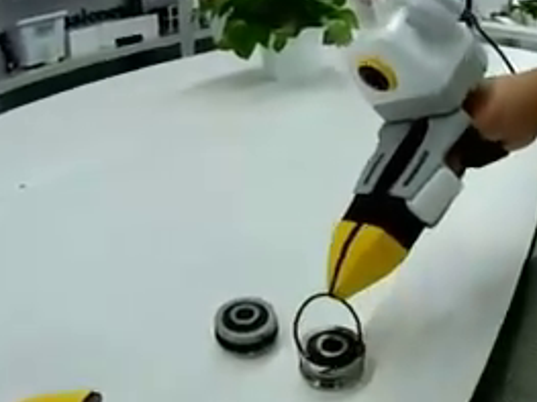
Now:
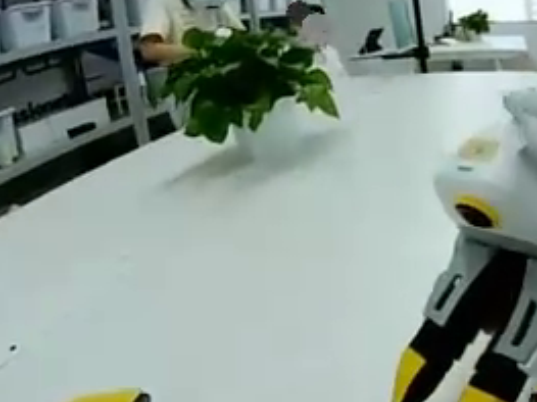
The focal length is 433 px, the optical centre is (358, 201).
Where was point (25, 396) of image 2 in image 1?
[22, 218]
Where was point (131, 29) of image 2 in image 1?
out of view
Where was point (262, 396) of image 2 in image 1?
[204, 235]
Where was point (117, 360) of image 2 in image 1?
[104, 199]
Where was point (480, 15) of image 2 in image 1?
out of view
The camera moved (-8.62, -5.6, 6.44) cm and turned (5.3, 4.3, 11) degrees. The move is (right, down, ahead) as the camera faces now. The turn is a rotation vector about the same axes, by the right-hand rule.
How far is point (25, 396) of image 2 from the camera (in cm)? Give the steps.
Match in image 1: (22, 218)
Lens distortion: too large to triangulate
Estimated depth ≈ 29.2 cm
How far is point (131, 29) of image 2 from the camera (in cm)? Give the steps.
Match in image 1: out of view, so can't triangulate
Estimated depth ≈ 217.2 cm
